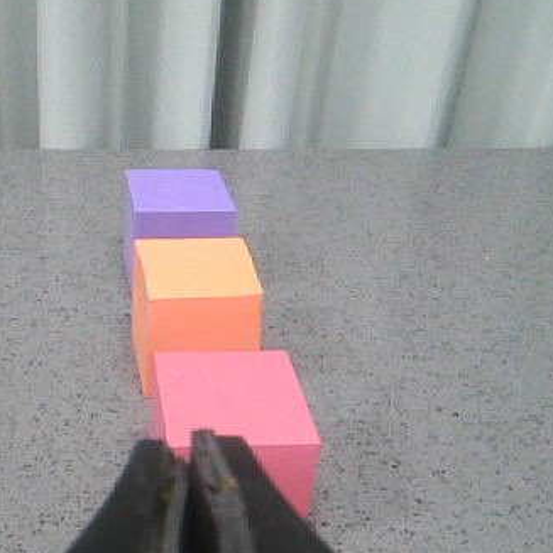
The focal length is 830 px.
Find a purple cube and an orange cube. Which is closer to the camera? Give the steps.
Purple cube: at (171, 202), depth ≈ 49.1 cm
Orange cube: at (197, 291), depth ≈ 40.4 cm
Compare the depths: 40.4 < 49.1
Closer: orange cube
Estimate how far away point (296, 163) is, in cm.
70.4
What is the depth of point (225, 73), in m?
0.720
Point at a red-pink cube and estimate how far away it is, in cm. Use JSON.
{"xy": [246, 396], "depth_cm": 33.9}
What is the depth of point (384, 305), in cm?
52.1
